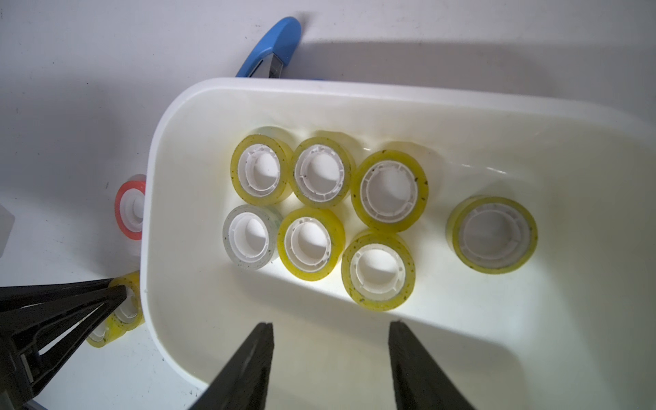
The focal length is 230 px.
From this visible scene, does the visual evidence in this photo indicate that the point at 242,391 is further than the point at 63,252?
No

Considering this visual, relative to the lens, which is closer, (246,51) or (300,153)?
(300,153)

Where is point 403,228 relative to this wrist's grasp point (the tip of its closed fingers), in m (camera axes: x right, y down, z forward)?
(0.047, -0.036, 0.052)

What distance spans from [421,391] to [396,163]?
10.9 cm

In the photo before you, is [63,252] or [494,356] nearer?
[494,356]

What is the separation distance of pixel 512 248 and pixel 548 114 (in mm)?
74

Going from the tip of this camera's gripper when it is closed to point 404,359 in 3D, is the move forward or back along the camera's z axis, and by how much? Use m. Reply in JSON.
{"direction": "back", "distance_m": 0.018}

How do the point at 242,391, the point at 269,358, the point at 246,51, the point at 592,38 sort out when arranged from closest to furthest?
1. the point at 242,391
2. the point at 269,358
3. the point at 592,38
4. the point at 246,51

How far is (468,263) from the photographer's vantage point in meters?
0.135

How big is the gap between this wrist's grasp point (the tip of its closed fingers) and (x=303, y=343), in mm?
97

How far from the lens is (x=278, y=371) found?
15.2cm

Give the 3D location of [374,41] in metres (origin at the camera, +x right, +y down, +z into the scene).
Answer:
(0.033, -0.107, 0.162)

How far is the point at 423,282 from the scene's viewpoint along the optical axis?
161mm

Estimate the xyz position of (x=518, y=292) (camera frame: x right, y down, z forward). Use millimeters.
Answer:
(120, 53, 145)

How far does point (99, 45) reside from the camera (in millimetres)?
233

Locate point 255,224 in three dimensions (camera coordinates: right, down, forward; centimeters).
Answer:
(-6.0, 1.7, 18.9)

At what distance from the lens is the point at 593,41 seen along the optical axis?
0.130 metres

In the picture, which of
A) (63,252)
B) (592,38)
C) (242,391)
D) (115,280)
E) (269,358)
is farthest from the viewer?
(63,252)

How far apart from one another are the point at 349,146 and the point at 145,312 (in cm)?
16.7

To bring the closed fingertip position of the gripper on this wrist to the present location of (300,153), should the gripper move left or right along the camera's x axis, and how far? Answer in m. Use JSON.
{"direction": "left", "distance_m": 0.020}

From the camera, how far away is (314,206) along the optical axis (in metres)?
0.162

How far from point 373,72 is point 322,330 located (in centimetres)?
18.6

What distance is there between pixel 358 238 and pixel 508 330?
11.0 centimetres

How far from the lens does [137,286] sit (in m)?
0.218

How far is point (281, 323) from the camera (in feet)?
0.617

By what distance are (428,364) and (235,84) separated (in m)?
0.141

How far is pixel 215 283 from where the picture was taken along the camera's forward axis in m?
0.189
